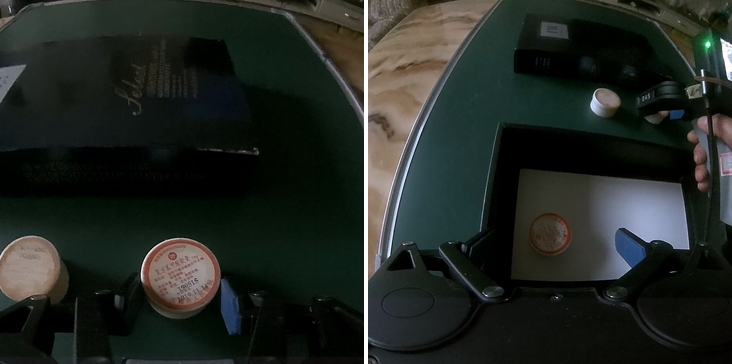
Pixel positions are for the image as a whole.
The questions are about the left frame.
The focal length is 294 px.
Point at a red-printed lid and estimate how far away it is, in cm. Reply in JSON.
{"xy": [179, 277], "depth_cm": 13.4}
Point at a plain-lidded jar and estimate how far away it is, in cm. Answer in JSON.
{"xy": [27, 267], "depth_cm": 14.2}
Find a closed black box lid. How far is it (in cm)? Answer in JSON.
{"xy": [88, 116], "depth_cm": 17.5}
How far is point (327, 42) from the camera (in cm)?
44.7
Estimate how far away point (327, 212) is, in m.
0.206
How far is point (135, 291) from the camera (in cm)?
11.9
